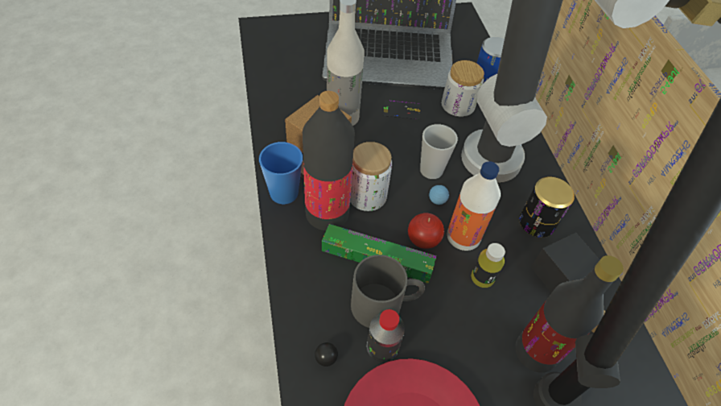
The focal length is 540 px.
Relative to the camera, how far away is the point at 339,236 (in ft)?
3.323

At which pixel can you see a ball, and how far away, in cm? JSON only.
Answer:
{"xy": [326, 354], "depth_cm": 87.7}

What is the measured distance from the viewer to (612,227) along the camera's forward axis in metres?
1.483

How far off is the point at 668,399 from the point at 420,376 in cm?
42.1

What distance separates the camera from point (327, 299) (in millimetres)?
976

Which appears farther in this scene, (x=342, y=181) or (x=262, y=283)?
(x=262, y=283)

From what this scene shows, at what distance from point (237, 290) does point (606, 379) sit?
1220mm

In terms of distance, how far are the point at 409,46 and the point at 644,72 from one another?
0.571 m

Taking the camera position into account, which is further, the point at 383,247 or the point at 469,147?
the point at 469,147

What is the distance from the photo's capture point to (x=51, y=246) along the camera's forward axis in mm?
1762

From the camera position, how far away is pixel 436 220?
3.346ft

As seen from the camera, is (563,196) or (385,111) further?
(385,111)

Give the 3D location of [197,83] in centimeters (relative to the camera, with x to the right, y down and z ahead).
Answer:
(-68.4, -50.2, 225.8)

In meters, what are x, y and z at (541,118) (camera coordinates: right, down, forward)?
(0.348, -0.163, 1.031)

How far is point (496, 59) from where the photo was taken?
1.252 m

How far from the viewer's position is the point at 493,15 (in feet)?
8.755

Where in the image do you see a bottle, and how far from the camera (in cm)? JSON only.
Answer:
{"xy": [327, 163], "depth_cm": 90.0}

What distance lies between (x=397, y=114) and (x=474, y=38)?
0.378m

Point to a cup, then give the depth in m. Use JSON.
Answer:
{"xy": [280, 163], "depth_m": 1.085}

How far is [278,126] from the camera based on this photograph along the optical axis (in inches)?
48.07
